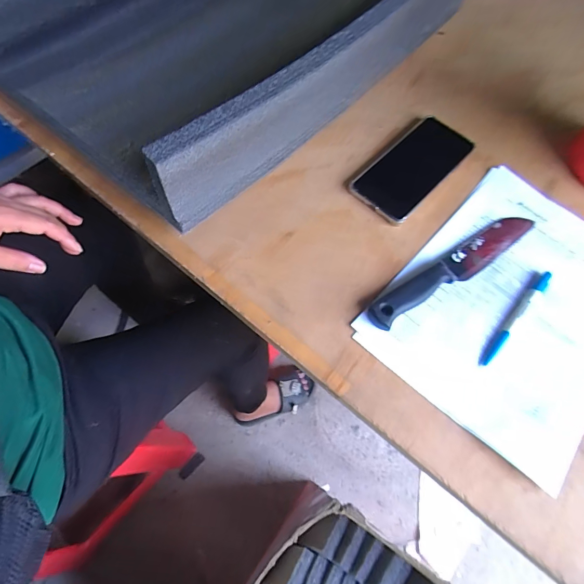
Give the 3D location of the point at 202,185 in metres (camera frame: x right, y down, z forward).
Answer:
(-0.085, -0.101, 0.346)

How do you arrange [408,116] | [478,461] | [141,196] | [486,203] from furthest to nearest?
[408,116]
[486,203]
[141,196]
[478,461]

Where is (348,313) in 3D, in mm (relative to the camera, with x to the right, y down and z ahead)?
(58, 22, 371)

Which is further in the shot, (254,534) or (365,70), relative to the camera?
(254,534)

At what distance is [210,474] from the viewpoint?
0.981m

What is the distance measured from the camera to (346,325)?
1.197 ft

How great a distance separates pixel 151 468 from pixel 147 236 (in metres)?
0.645

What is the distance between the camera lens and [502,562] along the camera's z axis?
0.928m

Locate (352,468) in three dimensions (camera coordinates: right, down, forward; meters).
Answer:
(0.165, 0.482, 0.990)

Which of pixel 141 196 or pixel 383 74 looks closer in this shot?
pixel 141 196

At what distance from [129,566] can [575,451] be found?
985 mm

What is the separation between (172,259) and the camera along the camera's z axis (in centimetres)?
39.2

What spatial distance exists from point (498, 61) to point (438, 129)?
0.611ft

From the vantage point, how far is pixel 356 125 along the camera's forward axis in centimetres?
48.2

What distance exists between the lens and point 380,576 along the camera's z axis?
588 millimetres

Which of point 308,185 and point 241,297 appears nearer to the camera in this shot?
point 241,297

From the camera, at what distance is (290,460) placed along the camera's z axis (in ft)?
3.267

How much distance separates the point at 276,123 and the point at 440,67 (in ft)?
1.097

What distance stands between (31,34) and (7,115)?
11.3 cm

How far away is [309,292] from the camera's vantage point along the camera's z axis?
38.1 centimetres

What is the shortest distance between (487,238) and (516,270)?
0.155 feet

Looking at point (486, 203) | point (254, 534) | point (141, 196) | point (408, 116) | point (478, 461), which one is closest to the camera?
point (478, 461)

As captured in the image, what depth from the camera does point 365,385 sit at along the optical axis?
341mm
